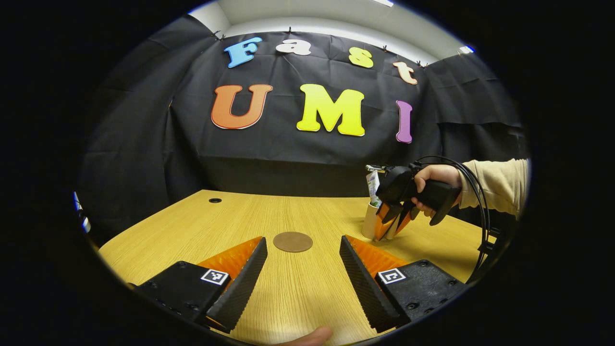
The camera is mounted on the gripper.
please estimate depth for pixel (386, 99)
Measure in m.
0.702 m
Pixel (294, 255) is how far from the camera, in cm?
26.2 cm
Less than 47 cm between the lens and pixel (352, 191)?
no
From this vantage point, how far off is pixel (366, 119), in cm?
70.4 cm
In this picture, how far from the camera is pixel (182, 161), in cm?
53.0 cm
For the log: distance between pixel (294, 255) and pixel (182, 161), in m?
0.649 m
